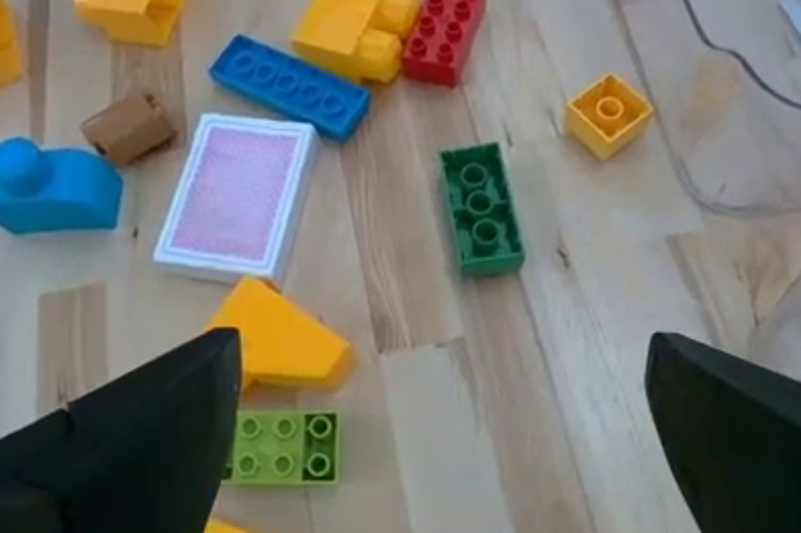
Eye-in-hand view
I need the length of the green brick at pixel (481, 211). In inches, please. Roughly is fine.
3
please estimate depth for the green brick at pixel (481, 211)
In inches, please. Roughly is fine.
13
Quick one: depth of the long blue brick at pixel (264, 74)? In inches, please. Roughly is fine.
16
